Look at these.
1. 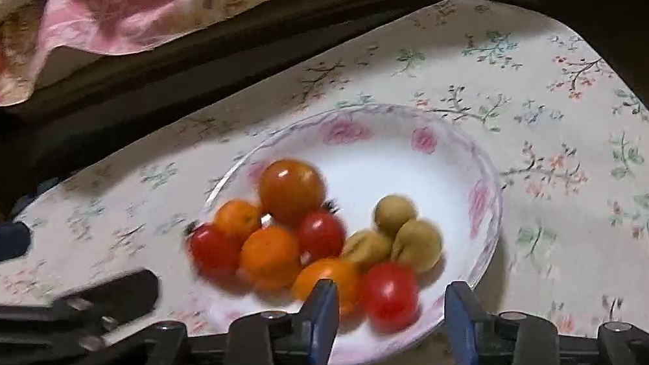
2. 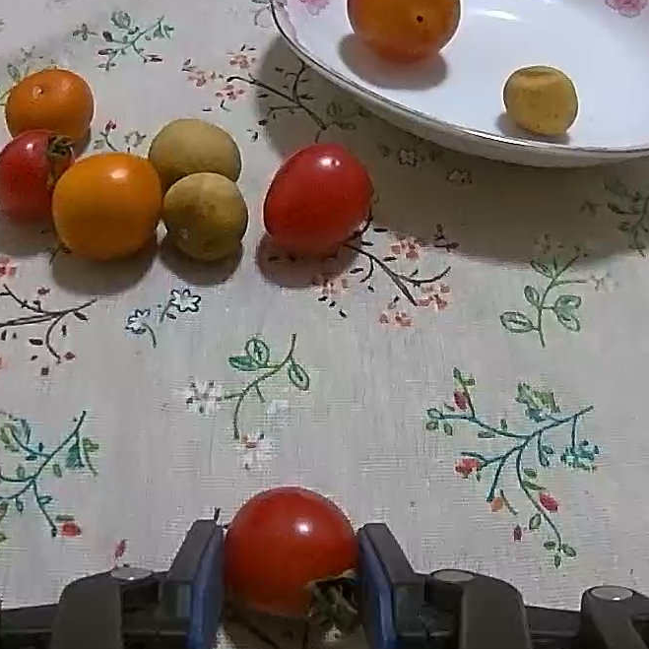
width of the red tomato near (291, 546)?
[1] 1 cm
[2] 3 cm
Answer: 2
